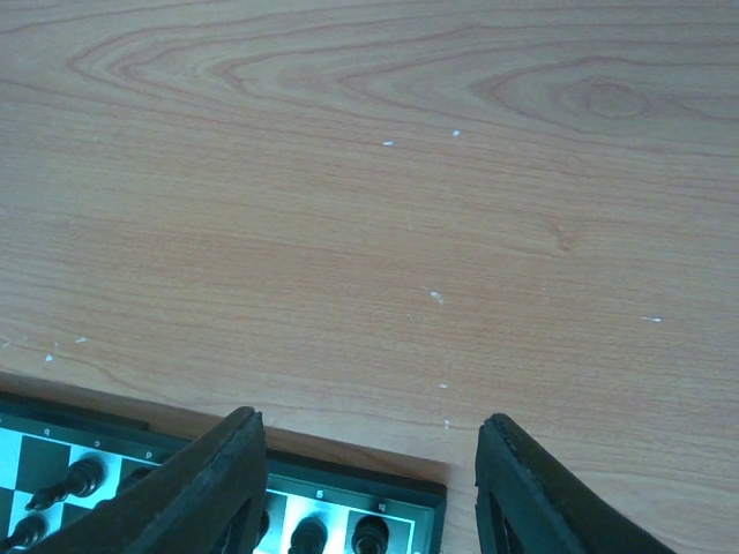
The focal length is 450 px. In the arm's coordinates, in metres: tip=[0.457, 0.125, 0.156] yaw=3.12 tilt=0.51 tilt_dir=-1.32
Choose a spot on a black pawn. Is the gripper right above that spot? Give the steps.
Black pawn: pixel (86, 473)
Spot straight below the gripper: (416, 351)
Gap right in the image ~ -0.173 m
Gap up in the image ~ -0.068 m
Image right, in the arm's axes = (cos(yaw), sin(yaw)) = (cos(3.12), sin(3.12)) = (-1.000, 0.022)
Image up, in the arm's axes = (-sin(yaw), cos(yaw)) = (-0.022, -1.000)
Move = gap right * image right + gap up * image up = -0.173 * (-1.000, 0.022) + (-0.068) * (-0.022, -1.000) = (0.174, 0.064) m
Target = tip + move = (0.457, 0.125) + (0.174, 0.064) = (0.631, 0.189) m
Distance to move = sqrt(0.174**2 + 0.064**2) = 0.185 m
Lined up (within 0.02 m)? 0.185 >= 0.02, so no
